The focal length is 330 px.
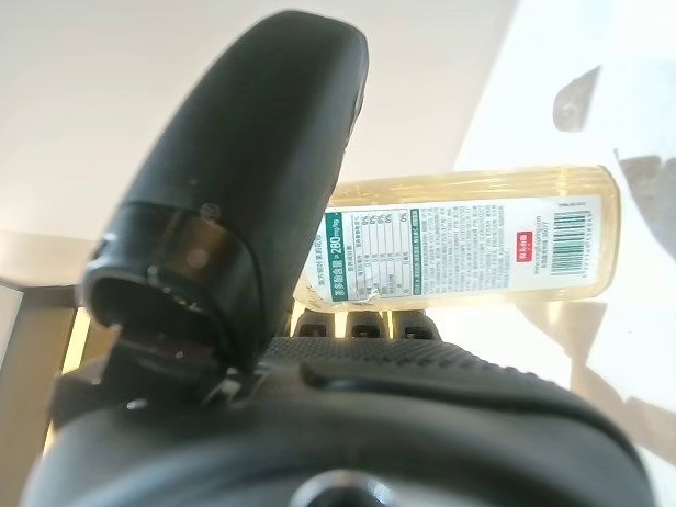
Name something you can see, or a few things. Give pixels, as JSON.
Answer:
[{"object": "bottle", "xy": [473, 246]}]

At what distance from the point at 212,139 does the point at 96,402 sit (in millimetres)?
47

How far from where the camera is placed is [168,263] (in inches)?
1.81

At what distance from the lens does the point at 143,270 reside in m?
0.046

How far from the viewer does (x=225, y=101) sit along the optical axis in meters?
0.056

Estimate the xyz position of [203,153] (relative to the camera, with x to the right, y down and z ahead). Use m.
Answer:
(-0.021, -0.016, 0.051)

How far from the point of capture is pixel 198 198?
0.049m

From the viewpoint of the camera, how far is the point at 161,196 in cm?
4.8

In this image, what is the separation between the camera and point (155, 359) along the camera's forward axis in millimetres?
52

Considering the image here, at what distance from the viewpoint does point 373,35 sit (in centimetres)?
21.8

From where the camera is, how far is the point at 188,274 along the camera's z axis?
0.046 meters

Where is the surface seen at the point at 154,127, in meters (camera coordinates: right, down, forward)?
(-0.158, -0.108, 0.275)
